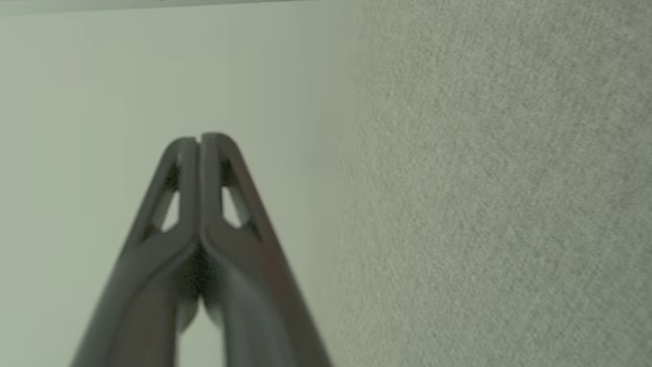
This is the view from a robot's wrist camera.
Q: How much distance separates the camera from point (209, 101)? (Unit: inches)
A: 32.0
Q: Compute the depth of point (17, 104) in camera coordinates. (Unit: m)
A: 0.744
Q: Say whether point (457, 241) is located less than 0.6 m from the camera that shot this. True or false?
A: True.
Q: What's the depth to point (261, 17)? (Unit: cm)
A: 75.2
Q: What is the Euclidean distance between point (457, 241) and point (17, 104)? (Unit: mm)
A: 673
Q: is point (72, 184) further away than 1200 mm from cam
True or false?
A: False.
